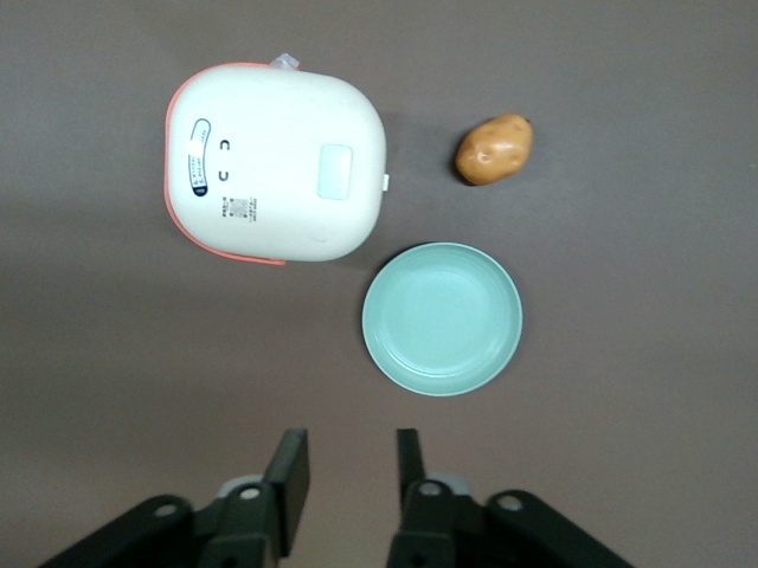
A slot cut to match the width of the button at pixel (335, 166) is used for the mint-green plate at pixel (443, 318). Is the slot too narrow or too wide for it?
too narrow
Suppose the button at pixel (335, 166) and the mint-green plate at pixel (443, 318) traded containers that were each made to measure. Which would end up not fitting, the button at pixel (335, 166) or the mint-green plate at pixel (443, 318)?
the mint-green plate
